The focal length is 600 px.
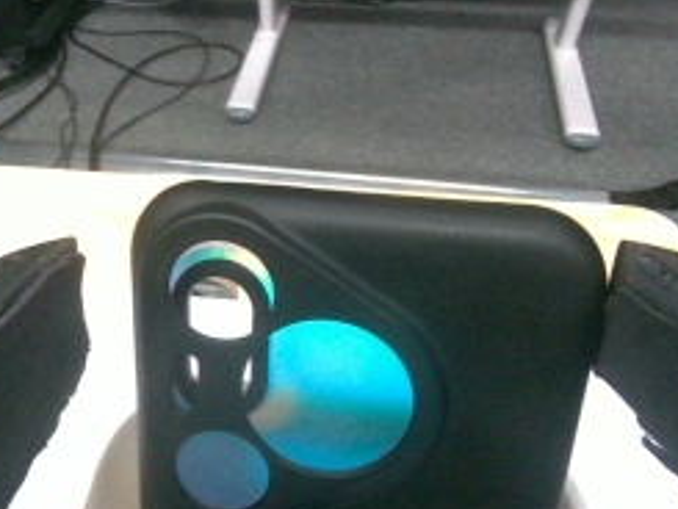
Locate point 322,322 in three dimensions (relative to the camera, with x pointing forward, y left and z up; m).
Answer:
(0.083, 0.002, -0.009)

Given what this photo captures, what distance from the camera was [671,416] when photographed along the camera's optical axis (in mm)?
81

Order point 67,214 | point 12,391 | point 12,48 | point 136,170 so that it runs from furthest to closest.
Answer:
point 12,48 → point 136,170 → point 67,214 → point 12,391

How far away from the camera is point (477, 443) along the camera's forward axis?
0.09m

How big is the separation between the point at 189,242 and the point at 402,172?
123.0 centimetres

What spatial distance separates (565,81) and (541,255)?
4.921ft

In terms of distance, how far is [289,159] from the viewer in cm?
129.9

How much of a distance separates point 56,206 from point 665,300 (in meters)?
0.32

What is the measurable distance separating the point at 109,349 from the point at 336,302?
0.19 metres

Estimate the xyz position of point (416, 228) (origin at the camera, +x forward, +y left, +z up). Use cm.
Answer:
(8.1, -1.0, 0.4)

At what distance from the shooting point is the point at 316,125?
137.4 cm

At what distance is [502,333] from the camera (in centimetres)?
8.5

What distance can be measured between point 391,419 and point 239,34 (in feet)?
5.45

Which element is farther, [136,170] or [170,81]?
[170,81]

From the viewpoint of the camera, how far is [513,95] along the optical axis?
1472mm

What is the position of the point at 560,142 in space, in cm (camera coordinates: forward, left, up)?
(136.7, -48.2, 24.7)

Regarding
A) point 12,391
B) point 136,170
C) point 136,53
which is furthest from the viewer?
point 136,53

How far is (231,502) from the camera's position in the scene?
9.2cm

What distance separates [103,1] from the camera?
1.71 m

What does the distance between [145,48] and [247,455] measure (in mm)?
1654

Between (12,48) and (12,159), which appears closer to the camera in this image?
(12,159)

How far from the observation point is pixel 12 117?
1353mm
